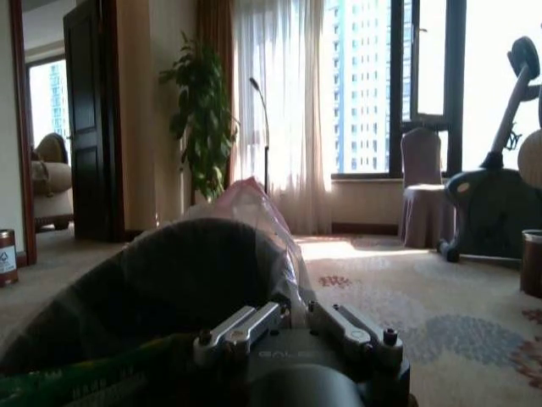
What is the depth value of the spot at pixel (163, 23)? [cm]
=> 306 centimeters, roughly.
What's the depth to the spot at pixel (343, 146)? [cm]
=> About 336 centimeters.
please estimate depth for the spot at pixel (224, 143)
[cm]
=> Maybe 302 centimeters.
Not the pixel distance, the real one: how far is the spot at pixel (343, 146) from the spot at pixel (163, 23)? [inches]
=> It comes to 91 inches.
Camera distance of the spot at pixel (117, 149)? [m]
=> Estimated at 2.98 meters.
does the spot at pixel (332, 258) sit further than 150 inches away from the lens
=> Nope
